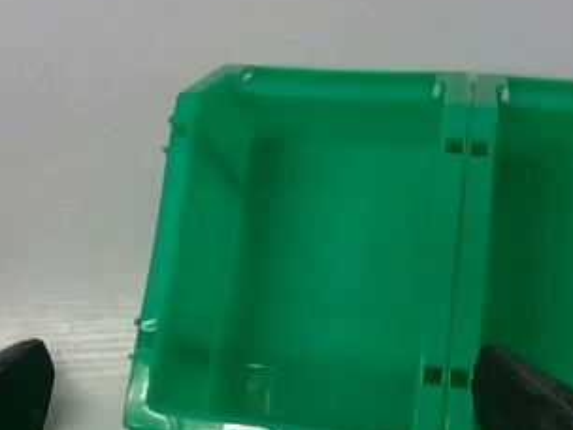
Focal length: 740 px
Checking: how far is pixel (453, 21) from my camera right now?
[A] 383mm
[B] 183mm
A
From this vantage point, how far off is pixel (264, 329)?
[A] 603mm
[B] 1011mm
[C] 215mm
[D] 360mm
D
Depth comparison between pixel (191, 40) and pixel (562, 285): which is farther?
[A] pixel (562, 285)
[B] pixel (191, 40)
B
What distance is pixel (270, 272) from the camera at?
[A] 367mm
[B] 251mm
A
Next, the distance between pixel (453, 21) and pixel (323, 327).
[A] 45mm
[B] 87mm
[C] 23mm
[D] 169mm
D
